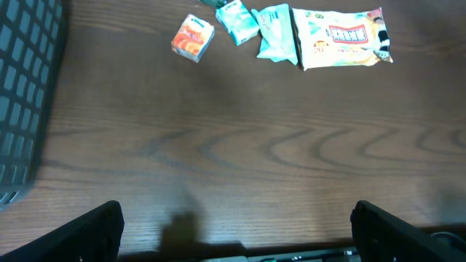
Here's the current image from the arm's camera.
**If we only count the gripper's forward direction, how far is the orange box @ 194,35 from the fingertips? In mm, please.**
377 millimeters

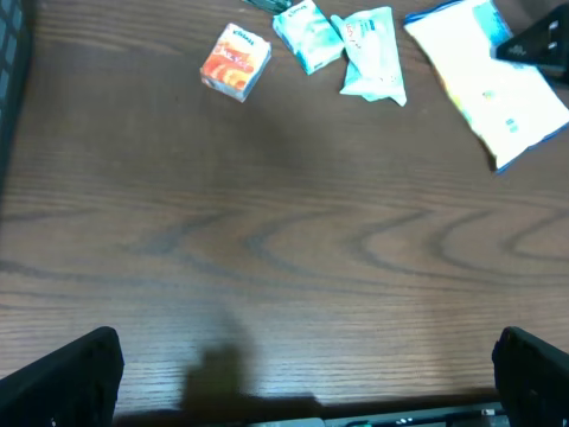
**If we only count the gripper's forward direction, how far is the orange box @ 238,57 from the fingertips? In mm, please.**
380 millimeters

